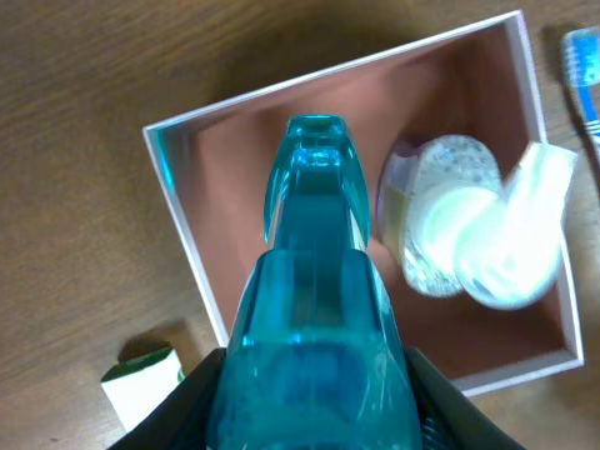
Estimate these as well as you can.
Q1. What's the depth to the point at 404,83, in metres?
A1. Approx. 0.280 m

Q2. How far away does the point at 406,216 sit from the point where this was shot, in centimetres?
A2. Approx. 19.4 cm

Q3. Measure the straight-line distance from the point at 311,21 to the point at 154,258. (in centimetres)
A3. Approx. 21.1 cm

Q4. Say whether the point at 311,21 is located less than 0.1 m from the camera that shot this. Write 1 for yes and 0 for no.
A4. 0

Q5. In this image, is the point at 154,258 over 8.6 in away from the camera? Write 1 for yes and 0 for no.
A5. 1

